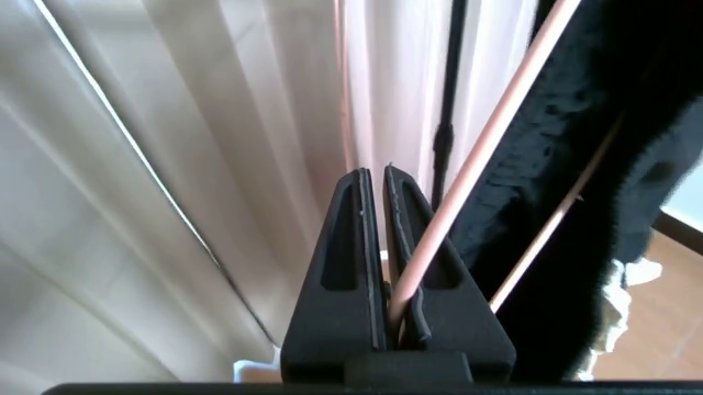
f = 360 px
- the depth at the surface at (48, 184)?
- 21.0 inches.
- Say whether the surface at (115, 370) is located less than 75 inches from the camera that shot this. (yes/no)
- Yes.
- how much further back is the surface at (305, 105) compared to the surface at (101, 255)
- 4.9 inches.
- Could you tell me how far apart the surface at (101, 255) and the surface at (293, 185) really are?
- 15.7 inches.
